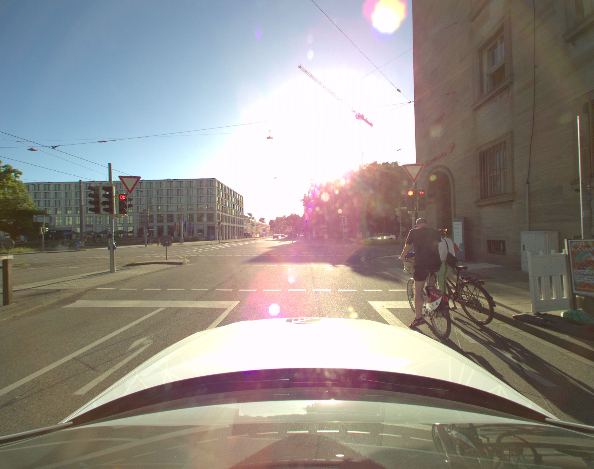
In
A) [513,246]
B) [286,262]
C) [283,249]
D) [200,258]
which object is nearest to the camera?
[513,246]

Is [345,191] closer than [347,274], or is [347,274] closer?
[347,274]

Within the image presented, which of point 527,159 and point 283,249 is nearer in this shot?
point 527,159

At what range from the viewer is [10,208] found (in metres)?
35.6

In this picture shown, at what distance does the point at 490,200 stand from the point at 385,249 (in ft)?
38.8

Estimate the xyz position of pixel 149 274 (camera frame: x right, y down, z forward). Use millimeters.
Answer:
(-5937, 1609, 8701)

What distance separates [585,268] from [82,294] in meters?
10.5

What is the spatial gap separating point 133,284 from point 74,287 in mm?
1477

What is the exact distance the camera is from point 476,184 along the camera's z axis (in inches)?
372

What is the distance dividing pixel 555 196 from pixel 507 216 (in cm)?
162

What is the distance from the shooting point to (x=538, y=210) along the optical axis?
7.05 meters

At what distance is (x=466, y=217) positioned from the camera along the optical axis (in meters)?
9.73

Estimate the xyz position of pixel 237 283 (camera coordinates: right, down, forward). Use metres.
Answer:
(-2.06, 1.60, 7.23)

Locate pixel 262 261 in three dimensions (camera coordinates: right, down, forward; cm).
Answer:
(-227, 163, 1306)

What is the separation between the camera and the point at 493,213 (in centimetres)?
872

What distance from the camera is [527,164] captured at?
24.1 ft

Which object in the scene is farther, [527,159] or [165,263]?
[165,263]

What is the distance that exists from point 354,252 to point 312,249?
4391 millimetres

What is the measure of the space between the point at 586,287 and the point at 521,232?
471cm

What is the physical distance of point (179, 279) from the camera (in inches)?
306

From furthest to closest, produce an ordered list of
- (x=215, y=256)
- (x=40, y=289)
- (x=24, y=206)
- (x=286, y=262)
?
(x=24, y=206) > (x=215, y=256) > (x=286, y=262) > (x=40, y=289)

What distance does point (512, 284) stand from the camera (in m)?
5.69

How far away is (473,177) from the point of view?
9.67 meters
